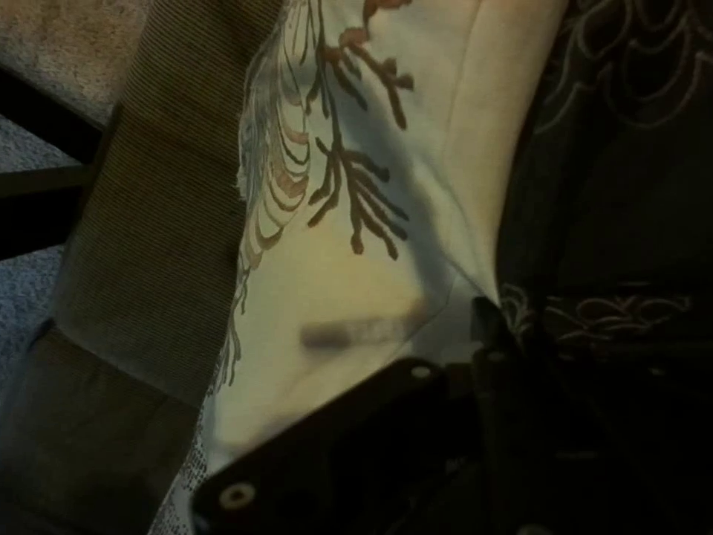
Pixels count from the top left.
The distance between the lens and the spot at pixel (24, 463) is 90.2 centimeters.
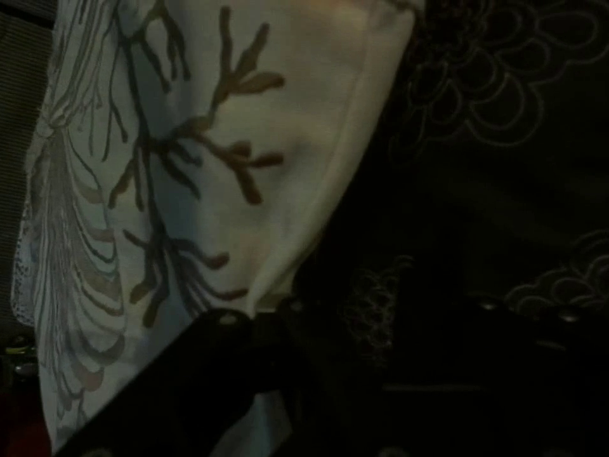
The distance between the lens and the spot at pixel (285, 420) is 12.2 centimeters.
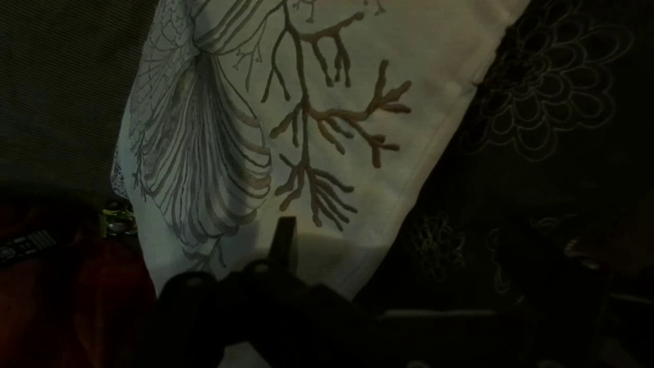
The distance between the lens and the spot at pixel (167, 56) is 31.3 centimeters.
